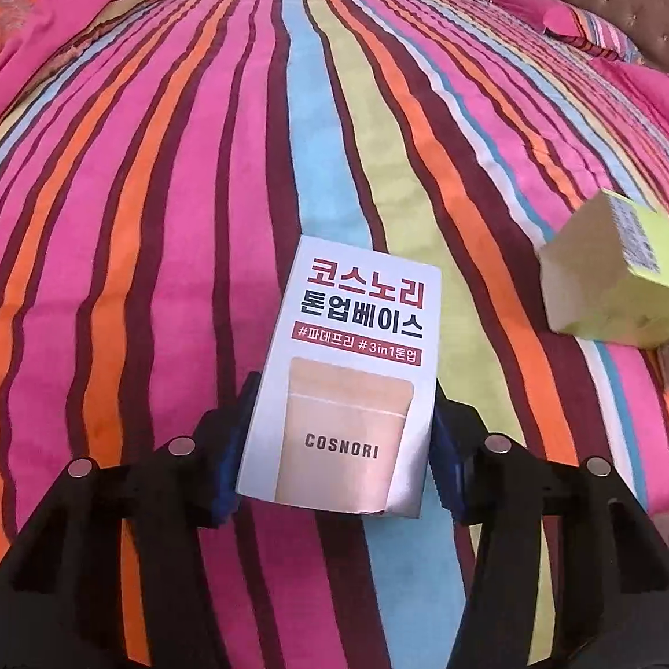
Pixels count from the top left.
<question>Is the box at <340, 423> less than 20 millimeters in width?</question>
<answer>No.</answer>
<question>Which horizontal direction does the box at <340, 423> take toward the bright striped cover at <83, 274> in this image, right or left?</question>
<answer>left</answer>
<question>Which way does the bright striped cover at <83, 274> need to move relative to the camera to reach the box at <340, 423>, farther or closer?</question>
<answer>closer</answer>
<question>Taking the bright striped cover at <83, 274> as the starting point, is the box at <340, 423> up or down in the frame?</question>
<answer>down</answer>
